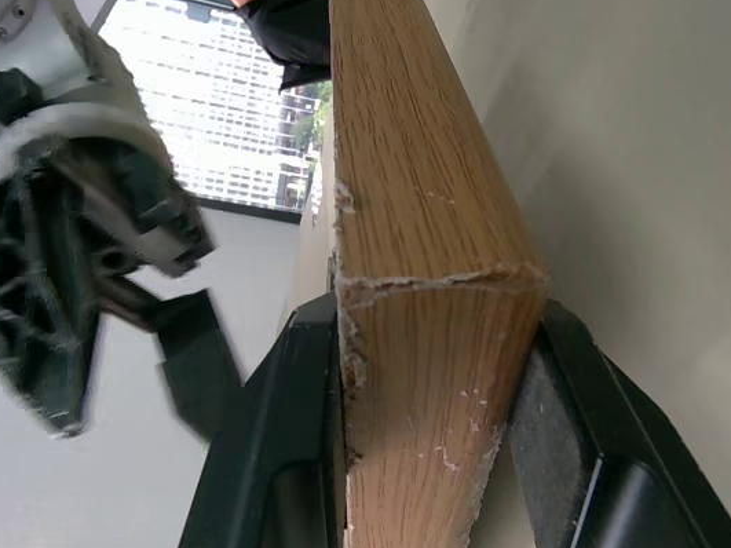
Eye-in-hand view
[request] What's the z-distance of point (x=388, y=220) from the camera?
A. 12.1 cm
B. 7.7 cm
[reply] B
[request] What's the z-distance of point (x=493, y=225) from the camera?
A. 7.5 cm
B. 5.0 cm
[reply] A
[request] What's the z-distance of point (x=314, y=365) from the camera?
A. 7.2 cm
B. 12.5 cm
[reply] A
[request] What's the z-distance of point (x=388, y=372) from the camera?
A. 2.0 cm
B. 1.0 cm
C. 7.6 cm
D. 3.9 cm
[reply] C
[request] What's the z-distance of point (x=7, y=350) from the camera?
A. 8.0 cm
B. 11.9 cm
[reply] B
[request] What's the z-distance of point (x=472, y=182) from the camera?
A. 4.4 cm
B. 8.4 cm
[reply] B
